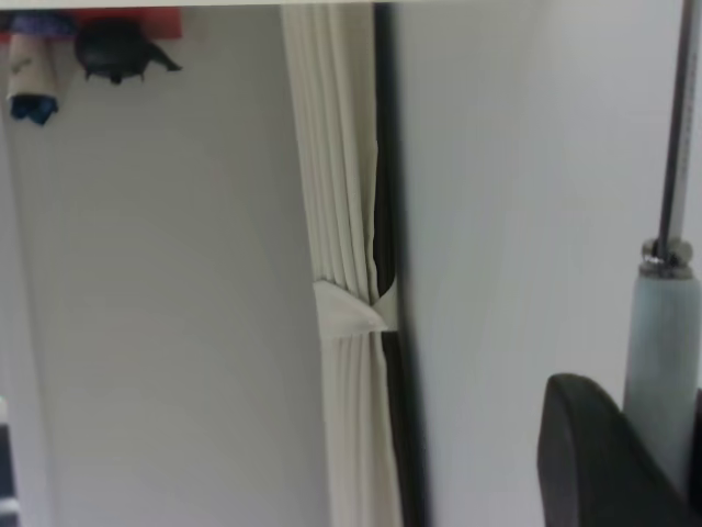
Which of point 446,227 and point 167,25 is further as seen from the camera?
point 167,25

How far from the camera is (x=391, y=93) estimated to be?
3.725ft

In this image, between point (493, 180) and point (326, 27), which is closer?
point (493, 180)

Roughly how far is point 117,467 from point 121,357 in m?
0.224

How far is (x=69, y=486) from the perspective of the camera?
4.442 ft

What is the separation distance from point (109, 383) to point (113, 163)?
0.440 meters

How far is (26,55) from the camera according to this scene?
1.261m

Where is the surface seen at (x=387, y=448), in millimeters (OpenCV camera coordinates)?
(51, 312, 1184)

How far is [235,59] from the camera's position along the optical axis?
1367mm

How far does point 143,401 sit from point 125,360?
9.1 centimetres

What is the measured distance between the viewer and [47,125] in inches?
51.50

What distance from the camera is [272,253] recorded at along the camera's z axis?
140.5cm

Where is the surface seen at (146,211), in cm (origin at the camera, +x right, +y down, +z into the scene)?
(-42.5, -12.1, 135.2)

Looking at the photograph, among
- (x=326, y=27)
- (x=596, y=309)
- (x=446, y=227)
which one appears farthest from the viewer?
(x=326, y=27)

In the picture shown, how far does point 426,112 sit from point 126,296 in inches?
28.98

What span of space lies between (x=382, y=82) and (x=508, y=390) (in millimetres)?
614

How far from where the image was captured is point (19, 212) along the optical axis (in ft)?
4.284

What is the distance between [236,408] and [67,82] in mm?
727

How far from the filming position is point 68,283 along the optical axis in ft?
4.364

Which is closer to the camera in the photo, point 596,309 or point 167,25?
point 596,309

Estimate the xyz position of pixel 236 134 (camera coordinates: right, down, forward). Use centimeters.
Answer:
(-25.0, -28.0, 137.7)

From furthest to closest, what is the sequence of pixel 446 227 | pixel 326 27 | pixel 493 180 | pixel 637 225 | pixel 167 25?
1. pixel 167 25
2. pixel 326 27
3. pixel 446 227
4. pixel 493 180
5. pixel 637 225

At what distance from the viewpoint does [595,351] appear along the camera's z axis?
0.598 metres
